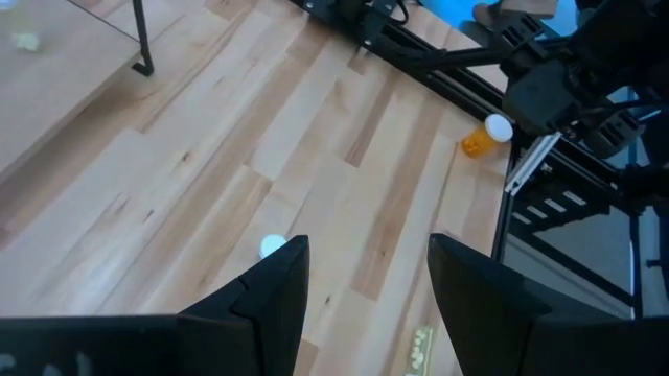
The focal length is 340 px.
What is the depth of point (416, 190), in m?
0.49
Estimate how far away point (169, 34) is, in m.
0.45
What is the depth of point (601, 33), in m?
0.28
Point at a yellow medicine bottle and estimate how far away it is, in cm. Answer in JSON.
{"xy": [493, 134], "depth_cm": 49.8}
